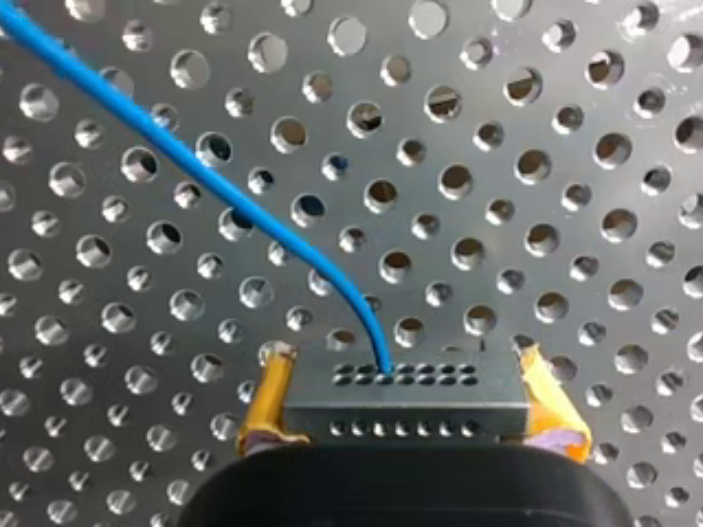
The dark grey drilled block connector near x=407, y=400 is how far from the camera? Tell me briefly.
10.9 centimeters, roughly.
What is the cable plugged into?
The blue cable goes into a hole in the grey block at the bottom of the view.
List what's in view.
Perforated metal sheet, blue cable, grey block with holes, yellow-orange pieces, black gripper part
in the picture how much farther away the spot at pixel x=174, y=407 is than the spot at pixel x=372, y=486
Tell me briefly.
Roughly 12.4 centimeters farther from the camera.
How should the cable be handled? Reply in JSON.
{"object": "blue cable", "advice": "Move it gently and avoid sharp bends or hard pulls."}
Find the depth of the spot at pixel x=460, y=460. Answer in a sentence.
I'd estimate 8.0 centimeters.
need distance the dark grey drilled block connector near x=407, y=400 to the spot at pixel x=462, y=310
Tell me briefly.
Estimated: 7.8 centimeters.
